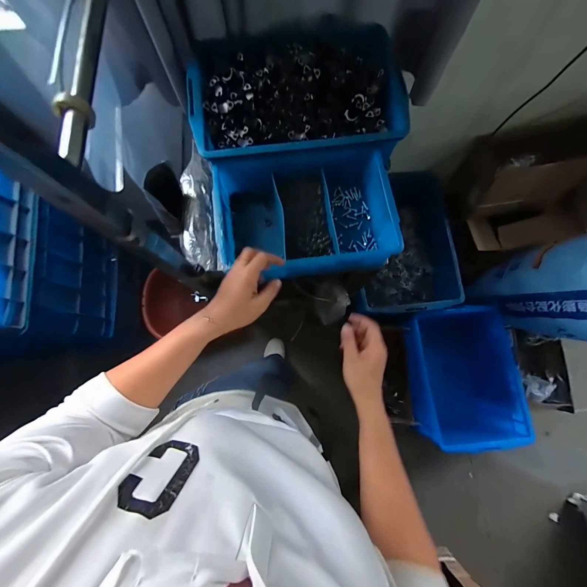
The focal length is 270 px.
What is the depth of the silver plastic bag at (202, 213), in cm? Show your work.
Edges: (193, 140), (207, 271)
Real size ≈ 30.7 cm
Apparent size = √((207 − 193)² + (271 − 140)²) = 132 px
Depth = focal length × real size ÷ apparent size = 270 × 30.7 ÷ 132 = 62.8 cm
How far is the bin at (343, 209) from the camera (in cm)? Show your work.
Edges: (214, 225), (396, 207)
Real size ≈ 38.2 cm
Apparent size = √((396 − 214)² + (225 − 207)²) = 183 px
Depth = focal length × real size ÷ apparent size = 270 × 38.2 ÷ 183 = 56.4 cm
